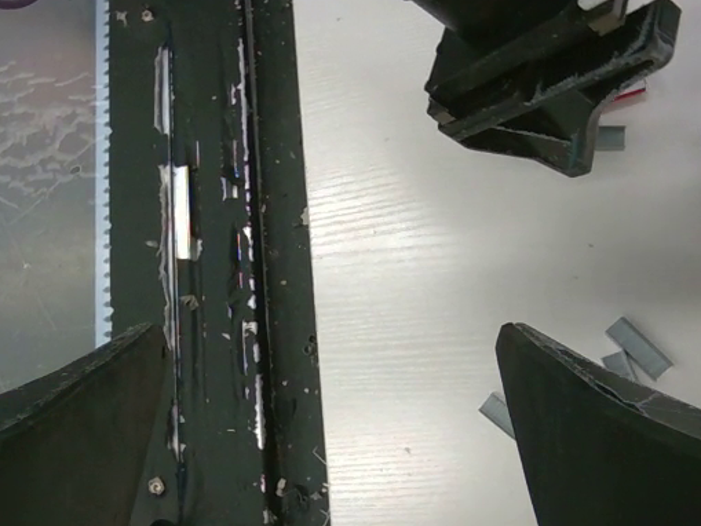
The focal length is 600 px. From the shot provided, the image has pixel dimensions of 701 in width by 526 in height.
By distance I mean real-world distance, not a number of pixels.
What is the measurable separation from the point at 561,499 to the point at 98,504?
0.276 ft

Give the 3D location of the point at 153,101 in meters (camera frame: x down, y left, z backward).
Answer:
(-0.122, 0.149, -0.446)

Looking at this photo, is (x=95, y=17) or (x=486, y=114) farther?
(x=95, y=17)

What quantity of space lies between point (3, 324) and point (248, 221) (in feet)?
0.706

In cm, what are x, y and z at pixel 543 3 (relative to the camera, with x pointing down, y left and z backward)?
(-8.8, -6.5, -20.2)

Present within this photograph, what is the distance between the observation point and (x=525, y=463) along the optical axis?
130 mm

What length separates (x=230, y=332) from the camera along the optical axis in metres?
0.400

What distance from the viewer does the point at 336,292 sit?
387 millimetres

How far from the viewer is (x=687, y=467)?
0.071 meters

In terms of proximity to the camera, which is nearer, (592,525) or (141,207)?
(592,525)

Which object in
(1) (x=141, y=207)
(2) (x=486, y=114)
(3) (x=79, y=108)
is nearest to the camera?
(2) (x=486, y=114)

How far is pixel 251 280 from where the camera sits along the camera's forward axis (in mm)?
402

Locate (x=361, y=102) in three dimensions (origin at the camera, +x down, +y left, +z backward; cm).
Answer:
(-10.9, -0.7, -40.5)

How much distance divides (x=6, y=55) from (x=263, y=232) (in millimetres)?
292

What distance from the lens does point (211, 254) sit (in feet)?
1.357

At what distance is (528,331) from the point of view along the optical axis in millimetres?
136

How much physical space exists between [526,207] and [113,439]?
0.989 ft

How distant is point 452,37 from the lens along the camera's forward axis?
0.247 m

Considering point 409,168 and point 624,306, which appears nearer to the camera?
point 624,306

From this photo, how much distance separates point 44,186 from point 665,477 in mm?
484

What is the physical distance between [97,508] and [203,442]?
0.983 feet

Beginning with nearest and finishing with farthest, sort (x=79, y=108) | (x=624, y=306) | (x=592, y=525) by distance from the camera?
(x=592, y=525), (x=624, y=306), (x=79, y=108)

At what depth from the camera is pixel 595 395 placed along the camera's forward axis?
0.096m
